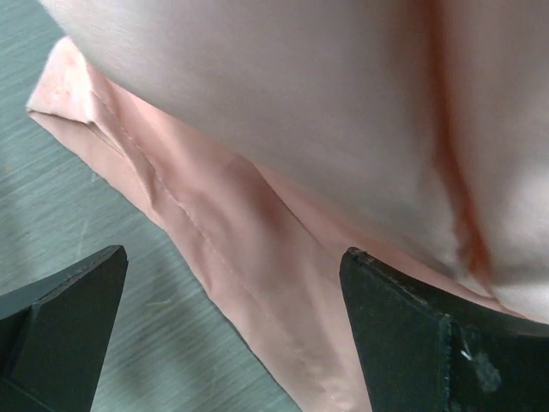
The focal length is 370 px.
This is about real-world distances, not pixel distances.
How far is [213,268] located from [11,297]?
4.12 inches

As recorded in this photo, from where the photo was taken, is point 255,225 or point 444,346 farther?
point 255,225

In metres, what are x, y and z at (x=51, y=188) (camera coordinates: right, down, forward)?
(-0.132, -0.010, 0.207)

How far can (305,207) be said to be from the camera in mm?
187

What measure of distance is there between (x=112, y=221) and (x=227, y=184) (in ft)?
0.23

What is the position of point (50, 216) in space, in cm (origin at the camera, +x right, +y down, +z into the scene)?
(-12.9, 0.6, 20.1)

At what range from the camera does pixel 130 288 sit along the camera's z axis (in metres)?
0.19

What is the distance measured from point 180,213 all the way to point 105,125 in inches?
2.25

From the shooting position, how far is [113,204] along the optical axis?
20.6 cm

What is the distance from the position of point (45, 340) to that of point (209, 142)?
14.8 cm

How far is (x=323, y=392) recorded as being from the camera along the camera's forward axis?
0.564ft

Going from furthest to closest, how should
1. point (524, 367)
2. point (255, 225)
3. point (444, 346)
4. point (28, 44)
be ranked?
point (28, 44)
point (255, 225)
point (444, 346)
point (524, 367)

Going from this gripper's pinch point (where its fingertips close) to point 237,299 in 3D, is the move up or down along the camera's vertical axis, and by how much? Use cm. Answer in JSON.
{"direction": "down", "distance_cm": 2.6}

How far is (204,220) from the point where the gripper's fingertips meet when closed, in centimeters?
5.0

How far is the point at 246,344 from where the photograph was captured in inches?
7.22

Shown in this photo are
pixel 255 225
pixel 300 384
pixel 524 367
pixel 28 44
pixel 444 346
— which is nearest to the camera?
pixel 524 367

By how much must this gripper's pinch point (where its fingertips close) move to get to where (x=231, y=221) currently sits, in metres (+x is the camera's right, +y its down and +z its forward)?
(-0.005, -0.011, 0.048)

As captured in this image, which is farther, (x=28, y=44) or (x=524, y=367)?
(x=28, y=44)

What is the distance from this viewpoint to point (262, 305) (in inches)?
7.17

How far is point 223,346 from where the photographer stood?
0.18 meters

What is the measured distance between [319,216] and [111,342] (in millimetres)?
122

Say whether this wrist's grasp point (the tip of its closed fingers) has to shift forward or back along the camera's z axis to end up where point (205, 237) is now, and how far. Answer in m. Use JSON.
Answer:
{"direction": "forward", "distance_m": 0.041}

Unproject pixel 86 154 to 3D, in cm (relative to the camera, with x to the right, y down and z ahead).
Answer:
(-11.3, -3.1, 21.3)

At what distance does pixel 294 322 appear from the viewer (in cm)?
18.2

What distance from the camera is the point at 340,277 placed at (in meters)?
0.15

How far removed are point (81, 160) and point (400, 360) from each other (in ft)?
0.66

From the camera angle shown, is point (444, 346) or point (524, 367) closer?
point (524, 367)
